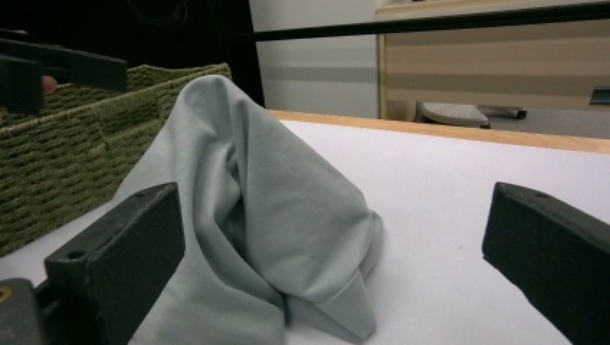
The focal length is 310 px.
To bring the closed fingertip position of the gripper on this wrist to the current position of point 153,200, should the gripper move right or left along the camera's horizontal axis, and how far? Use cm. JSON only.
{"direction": "left", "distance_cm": 4.7}

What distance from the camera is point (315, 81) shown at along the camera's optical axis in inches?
66.79

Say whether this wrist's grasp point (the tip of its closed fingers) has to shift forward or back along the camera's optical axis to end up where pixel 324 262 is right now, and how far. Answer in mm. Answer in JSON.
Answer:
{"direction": "forward", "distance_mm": 92}

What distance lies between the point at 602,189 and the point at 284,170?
31.7 cm

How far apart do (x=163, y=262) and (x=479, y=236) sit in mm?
264

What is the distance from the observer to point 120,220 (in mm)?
70

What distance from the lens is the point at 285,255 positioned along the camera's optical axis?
203 mm

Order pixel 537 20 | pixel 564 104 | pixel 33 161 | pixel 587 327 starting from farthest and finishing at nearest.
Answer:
pixel 564 104
pixel 537 20
pixel 33 161
pixel 587 327

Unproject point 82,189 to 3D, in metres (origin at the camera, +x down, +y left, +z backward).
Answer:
(0.020, 0.269, -0.377)

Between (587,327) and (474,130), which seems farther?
(474,130)

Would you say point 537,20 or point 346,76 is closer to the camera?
point 537,20

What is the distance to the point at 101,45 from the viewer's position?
1.272 metres

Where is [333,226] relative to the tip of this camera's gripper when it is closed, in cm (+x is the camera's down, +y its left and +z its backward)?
(3.0, -1.0, -9.7)

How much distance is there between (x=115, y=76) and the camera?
27.2 cm

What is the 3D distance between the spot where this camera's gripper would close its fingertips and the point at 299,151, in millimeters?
96

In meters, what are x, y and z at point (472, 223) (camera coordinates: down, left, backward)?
(0.046, -0.152, -0.281)

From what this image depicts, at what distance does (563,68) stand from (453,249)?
128.7 cm

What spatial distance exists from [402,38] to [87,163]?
1.373 metres

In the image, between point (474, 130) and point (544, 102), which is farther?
point (544, 102)

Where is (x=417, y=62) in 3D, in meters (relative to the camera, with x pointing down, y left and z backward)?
(-0.499, -0.516, -1.416)

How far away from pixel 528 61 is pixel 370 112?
690mm

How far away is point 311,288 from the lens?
199 millimetres

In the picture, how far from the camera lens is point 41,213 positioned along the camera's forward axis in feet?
1.139

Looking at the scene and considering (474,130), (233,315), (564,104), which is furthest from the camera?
(564,104)

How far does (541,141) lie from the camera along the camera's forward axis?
1.365 feet

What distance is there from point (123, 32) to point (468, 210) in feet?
5.012

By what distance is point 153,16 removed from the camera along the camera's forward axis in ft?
4.655
